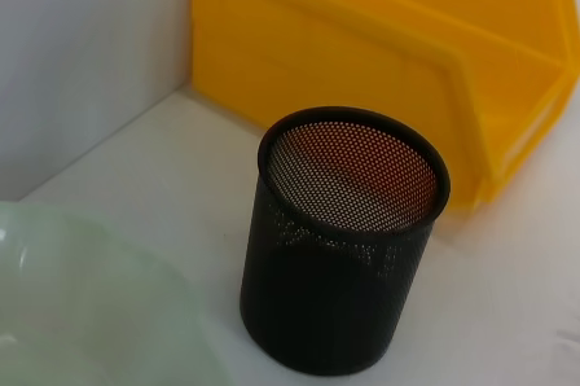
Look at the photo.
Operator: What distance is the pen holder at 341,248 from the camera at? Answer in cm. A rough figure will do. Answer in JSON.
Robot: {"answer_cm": 32}
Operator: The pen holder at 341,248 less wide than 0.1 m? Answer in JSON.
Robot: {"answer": true}
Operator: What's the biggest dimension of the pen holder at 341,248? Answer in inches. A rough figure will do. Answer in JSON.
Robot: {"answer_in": 5}
